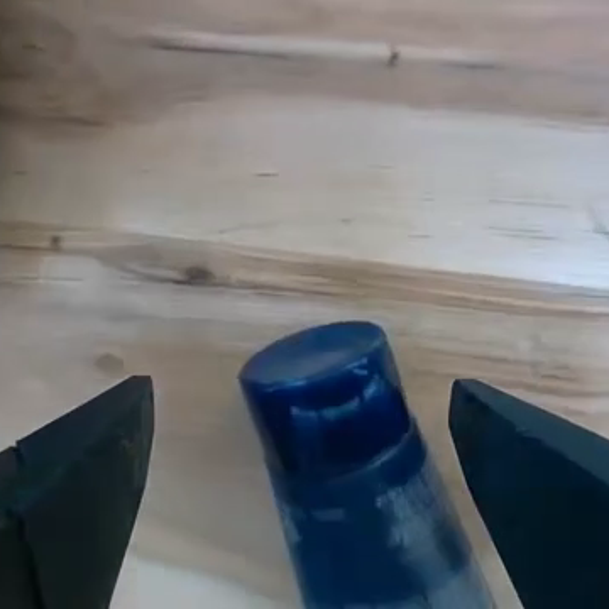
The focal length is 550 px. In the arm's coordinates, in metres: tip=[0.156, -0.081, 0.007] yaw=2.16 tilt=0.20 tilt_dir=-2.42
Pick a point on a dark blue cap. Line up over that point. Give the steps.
Dark blue cap: pixel (322, 389)
Spot straight below the gripper: (299, 406)
Gap right in the picture ≈ 0.003 m
Gap up in the picture ≈ 0.006 m
Picture right, in the arm's axes = (cos(yaw), sin(yaw)) = (cos(2.16), sin(2.16)) = (-0.556, 0.831)
Picture up, in the arm's axes = (-sin(yaw), cos(yaw)) = (-0.831, -0.556)
Move = gap right × picture right + gap up × picture up = 0.003 × (-0.556, 0.831) + 0.006 × (-0.831, -0.556) = (-0.007, -0.001) m
Goal = tip + move = (0.156, -0.081) + (-0.007, -0.001) = (0.149, -0.082) m
Length of the move = √((-0.007)² + (-0.001)²) = 0.007 m
Lined up to begin with (within 0.02 m)? 0.007 < 0.02, so yes
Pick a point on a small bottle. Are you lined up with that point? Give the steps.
Small bottle: pixel (371, 525)
Spot straight below the gripper: (299, 406)
Gap right in the picture ≈ 0.012 m
Gap up in the picture ≈ -0.019 m
Picture right, in the arm's axes = (cos(yaw), sin(yaw)) = (cos(2.16), sin(2.16)) = (-0.556, 0.831)
Picture up, in the arm's axes = (-sin(yaw), cos(yaw)) = (-0.831, -0.556)
Move = gap right × picture right + gap up × picture up = 0.012 × (-0.556, 0.831) + (-0.019) × (-0.831, -0.556) = (0.009, 0.021) m
Goal = tip + move = (0.156, -0.081) + (0.009, 0.021) = (0.165, -0.060) m
Length of the move = √(0.009² + 0.021²) = 0.023 m
Lined up (within 0.02 m)? 0.023 ≥ 0.02, so no
